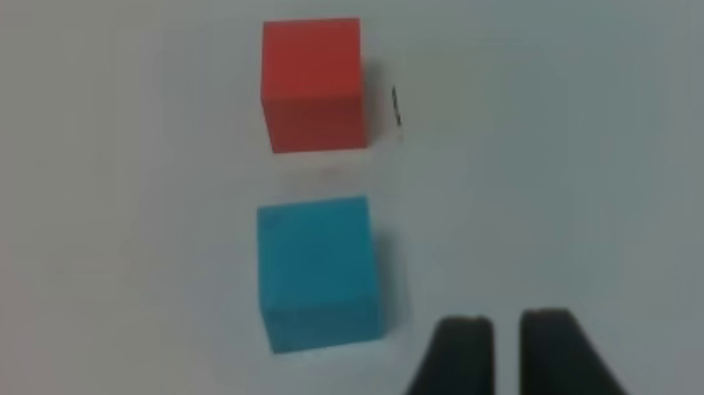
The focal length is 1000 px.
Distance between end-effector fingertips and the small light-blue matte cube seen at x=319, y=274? 23.3 cm.
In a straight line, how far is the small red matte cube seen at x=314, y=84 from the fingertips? 28.1 cm.
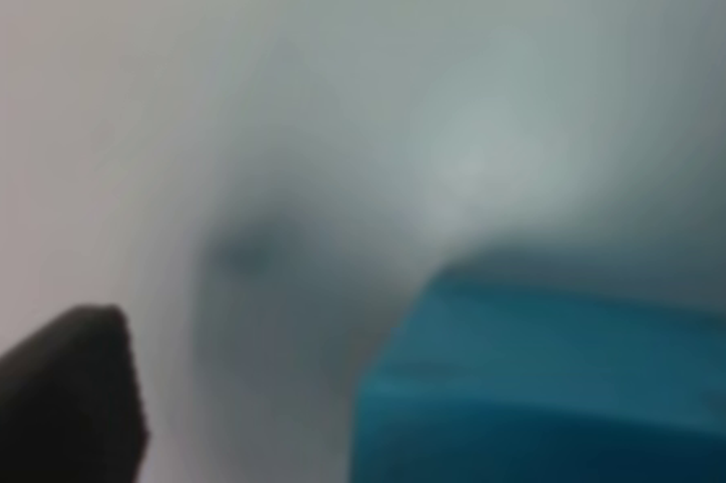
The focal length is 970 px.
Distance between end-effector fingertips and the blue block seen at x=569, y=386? 1.1 cm.
